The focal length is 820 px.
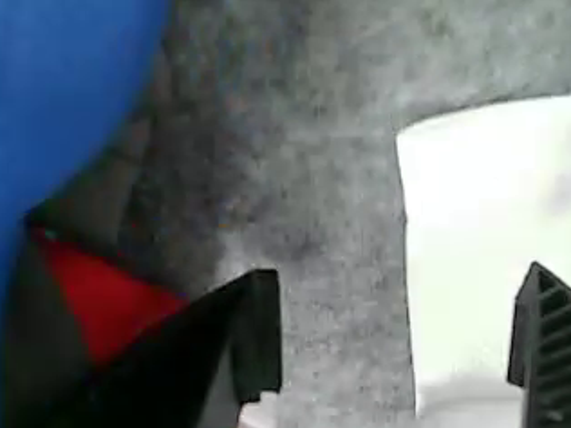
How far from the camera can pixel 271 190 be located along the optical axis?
133 mm

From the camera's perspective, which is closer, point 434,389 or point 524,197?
point 524,197

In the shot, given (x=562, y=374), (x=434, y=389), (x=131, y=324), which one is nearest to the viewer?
(x=562, y=374)

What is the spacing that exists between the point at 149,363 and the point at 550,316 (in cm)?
5.4

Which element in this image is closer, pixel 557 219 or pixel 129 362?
pixel 129 362

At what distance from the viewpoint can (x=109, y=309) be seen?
119 millimetres

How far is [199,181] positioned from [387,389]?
58 mm

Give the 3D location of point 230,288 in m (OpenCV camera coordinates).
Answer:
(-0.008, 0.011, 0.121)

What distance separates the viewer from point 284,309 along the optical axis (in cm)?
14.7

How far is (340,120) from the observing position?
0.410 ft

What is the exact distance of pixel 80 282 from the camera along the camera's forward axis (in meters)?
0.115

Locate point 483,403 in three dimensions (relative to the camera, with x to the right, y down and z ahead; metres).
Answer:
(0.039, 0.037, 0.162)

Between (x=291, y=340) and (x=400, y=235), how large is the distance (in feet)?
0.097

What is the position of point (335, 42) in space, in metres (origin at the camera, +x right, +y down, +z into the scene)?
(0.007, -0.025, 0.117)

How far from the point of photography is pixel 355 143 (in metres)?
0.128

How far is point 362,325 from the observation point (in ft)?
0.492

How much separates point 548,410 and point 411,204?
4.7 centimetres

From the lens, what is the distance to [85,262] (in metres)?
0.118

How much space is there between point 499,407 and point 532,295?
0.164 ft

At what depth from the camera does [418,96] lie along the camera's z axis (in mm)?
123

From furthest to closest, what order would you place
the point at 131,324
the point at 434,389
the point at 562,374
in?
the point at 434,389 → the point at 131,324 → the point at 562,374

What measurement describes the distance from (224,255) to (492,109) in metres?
0.051

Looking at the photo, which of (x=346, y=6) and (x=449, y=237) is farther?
(x=449, y=237)
